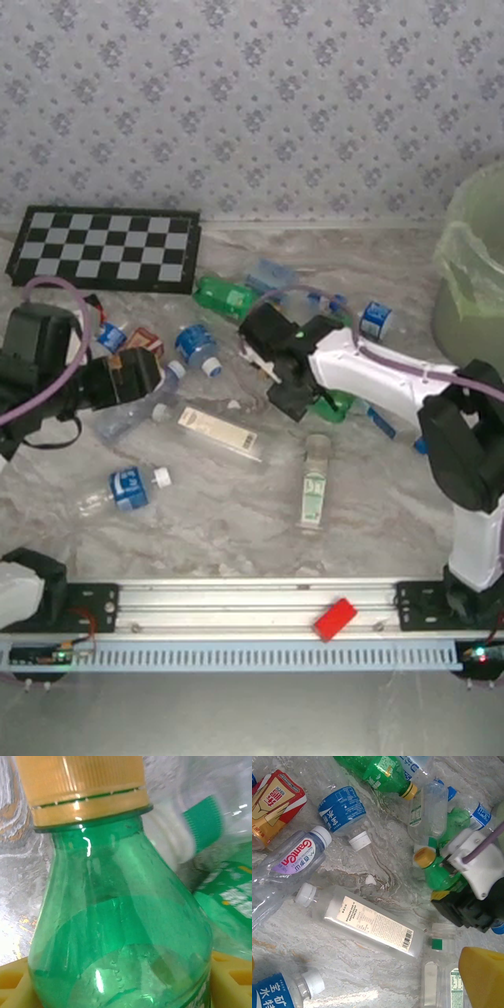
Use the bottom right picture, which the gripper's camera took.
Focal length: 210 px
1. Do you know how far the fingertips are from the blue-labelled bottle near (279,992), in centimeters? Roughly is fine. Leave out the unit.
18
